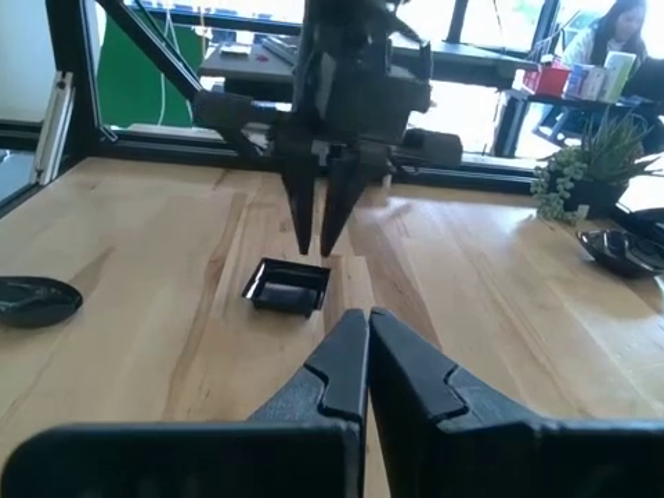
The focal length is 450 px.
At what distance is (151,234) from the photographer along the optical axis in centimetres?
44.2

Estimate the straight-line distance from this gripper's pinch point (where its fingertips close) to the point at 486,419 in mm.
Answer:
53

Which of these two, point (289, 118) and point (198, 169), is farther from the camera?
point (198, 169)

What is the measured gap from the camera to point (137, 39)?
0.546 meters

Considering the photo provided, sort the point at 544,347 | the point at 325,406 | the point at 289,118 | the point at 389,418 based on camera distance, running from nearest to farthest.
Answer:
the point at 325,406 → the point at 389,418 → the point at 289,118 → the point at 544,347

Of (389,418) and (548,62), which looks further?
(548,62)

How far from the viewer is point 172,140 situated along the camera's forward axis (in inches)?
25.63

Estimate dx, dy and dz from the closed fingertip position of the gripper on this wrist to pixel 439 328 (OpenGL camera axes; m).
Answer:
(0.076, -0.045, -0.250)

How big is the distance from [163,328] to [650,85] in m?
2.882

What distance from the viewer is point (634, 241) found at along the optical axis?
0.506 metres

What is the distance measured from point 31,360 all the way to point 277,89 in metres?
0.842

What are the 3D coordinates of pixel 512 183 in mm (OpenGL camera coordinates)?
(269, 98, -668)

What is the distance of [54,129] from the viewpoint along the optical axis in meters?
0.536

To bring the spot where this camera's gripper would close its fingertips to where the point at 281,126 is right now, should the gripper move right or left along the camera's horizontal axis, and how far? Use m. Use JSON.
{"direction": "left", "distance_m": 0.042}

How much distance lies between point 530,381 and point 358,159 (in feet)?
0.649

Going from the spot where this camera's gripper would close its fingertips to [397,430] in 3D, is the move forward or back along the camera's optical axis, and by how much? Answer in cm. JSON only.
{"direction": "back", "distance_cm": 3.3}

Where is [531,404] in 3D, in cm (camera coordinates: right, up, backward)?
(13.3, -10.4, -29.7)

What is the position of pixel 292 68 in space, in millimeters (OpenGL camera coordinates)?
(-94, 431, -1064)

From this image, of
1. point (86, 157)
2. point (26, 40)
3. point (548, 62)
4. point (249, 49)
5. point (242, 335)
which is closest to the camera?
point (242, 335)

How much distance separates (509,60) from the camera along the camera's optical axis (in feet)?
3.342

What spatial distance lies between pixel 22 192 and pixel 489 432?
0.574m

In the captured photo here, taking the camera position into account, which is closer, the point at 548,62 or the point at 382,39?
the point at 382,39

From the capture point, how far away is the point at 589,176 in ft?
1.890

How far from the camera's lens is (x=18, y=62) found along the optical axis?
279.5cm

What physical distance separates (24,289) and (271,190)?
0.313m

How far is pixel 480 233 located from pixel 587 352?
0.206 meters

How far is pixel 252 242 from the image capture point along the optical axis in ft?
1.471
